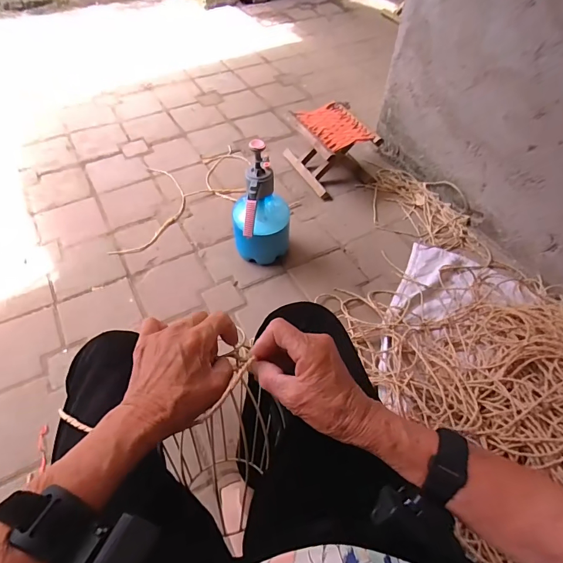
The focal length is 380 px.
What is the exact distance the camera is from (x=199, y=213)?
1.29 metres

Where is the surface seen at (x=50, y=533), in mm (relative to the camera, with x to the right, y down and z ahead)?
(-146, 159, 243)

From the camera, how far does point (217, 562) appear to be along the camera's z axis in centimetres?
38.9

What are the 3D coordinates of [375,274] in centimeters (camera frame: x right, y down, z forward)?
(28.8, -2.3, 118.4)

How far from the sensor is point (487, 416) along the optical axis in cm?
85.6

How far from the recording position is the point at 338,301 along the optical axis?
1.08 metres

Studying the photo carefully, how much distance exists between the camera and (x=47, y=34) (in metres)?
2.19

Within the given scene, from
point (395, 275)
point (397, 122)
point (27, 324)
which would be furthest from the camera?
point (397, 122)

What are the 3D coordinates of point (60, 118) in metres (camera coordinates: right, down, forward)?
(-0.916, -0.674, 1.592)

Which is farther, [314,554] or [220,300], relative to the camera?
[220,300]

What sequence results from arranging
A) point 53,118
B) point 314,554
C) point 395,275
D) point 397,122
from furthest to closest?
point 53,118 > point 397,122 > point 395,275 > point 314,554

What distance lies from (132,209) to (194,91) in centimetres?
84.9

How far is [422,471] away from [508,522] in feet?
0.22

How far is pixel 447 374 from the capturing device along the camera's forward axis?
3.042ft

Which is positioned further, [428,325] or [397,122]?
[397,122]

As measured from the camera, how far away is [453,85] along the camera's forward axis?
1.15 m

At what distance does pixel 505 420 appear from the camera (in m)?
0.83

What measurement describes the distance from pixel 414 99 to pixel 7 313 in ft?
4.56

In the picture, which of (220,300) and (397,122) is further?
(397,122)

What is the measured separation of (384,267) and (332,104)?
65.7cm

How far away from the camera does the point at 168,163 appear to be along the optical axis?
1456mm

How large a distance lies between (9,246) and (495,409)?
140.0 cm

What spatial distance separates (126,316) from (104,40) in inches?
74.72
